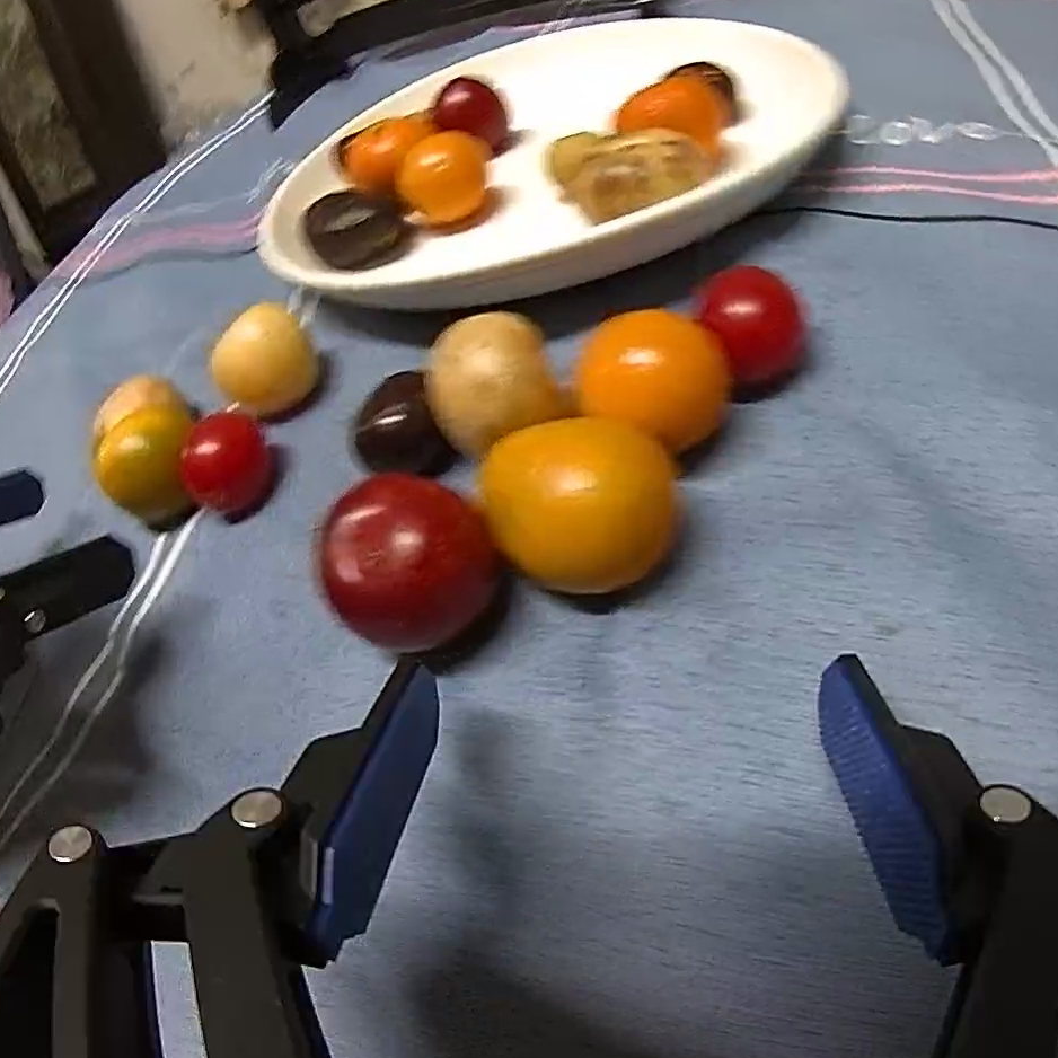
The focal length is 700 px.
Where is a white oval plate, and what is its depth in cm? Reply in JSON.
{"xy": [563, 84], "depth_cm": 33.5}
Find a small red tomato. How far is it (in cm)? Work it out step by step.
Location: (751, 307)
Endpoints: (725, 270), (786, 375)
Size in pixels = sqrt((786 - 725)**2 + (375 - 270)**2) = 121 px
True size ~ 3.1 cm
Distance = focal length * true size / size in pixels = 700 * 3.1 / 121 = 17.9 cm
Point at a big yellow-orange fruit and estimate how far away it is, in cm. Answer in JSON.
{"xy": [575, 495], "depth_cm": 13.1}
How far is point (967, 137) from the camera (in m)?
0.24
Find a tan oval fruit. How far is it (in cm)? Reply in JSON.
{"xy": [487, 378], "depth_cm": 15.4}
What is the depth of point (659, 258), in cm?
22.5
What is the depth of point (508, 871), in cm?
11.6
